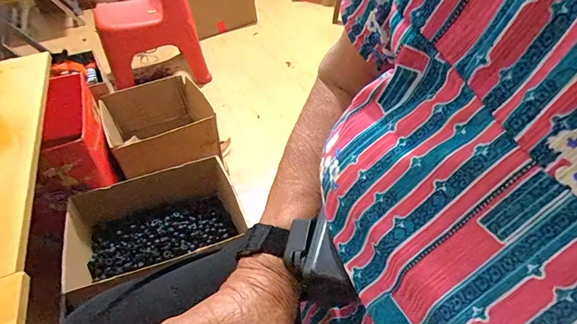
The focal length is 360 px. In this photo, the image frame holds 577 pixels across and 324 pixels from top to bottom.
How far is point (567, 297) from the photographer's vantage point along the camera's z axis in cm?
12.9

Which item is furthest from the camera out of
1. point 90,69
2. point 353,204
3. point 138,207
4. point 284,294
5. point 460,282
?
point 90,69

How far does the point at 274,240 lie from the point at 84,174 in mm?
760

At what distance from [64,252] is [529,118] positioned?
901mm

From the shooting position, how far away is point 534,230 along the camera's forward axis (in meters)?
0.137

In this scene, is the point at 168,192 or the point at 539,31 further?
the point at 168,192

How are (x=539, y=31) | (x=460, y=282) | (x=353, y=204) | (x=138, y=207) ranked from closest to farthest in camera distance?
(x=539, y=31)
(x=460, y=282)
(x=353, y=204)
(x=138, y=207)

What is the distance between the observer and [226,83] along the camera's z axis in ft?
5.500

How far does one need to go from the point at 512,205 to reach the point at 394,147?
2.25 inches

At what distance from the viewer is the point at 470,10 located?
15.5cm

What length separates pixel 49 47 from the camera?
1.784 meters

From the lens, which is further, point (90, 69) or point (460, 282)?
point (90, 69)

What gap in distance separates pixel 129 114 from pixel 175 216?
47.9 centimetres

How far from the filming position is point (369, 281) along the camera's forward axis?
0.631 feet

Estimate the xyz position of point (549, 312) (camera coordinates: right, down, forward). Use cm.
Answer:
(9.5, 5.5, 13.2)

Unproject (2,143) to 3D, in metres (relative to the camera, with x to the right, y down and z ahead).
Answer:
(-0.506, -0.033, 0.639)

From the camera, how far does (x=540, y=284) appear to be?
0.443 ft

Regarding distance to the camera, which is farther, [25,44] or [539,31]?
[25,44]

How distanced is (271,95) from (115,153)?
0.967m

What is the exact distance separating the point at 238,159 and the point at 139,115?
707 millimetres

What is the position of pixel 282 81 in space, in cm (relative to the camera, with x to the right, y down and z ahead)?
(-3.2, -40.1, 179.9)

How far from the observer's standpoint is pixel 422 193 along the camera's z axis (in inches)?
6.53

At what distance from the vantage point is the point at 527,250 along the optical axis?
0.139 m
